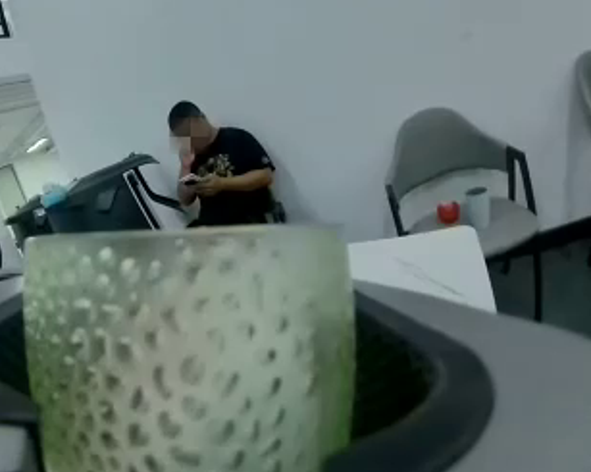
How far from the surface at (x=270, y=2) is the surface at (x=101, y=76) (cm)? around 129.9 cm
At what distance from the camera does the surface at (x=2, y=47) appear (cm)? around 136.7 cm
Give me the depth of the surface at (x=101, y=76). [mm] around 1445 mm
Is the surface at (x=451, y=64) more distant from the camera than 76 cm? yes
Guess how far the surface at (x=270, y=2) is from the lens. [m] around 1.036 m
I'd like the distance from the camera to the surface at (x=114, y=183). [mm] around 1195 mm
